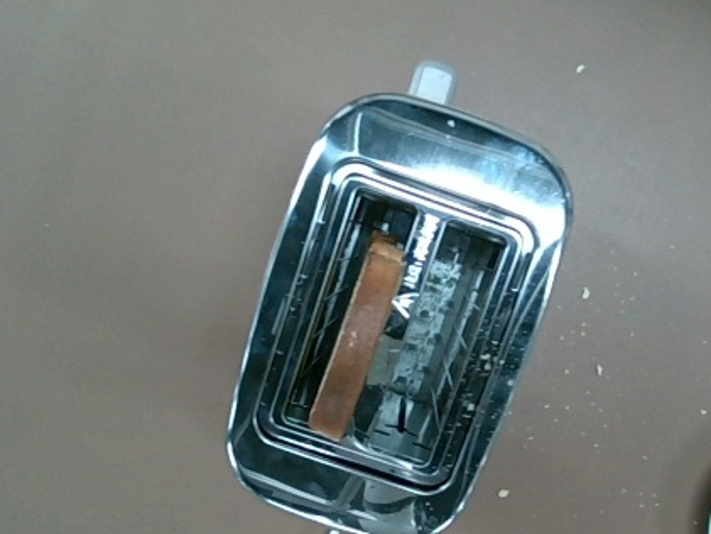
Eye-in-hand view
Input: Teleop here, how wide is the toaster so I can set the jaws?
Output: 151 mm
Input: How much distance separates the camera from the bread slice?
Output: 316 mm
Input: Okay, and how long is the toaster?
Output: 242 mm
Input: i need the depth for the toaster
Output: 384 mm
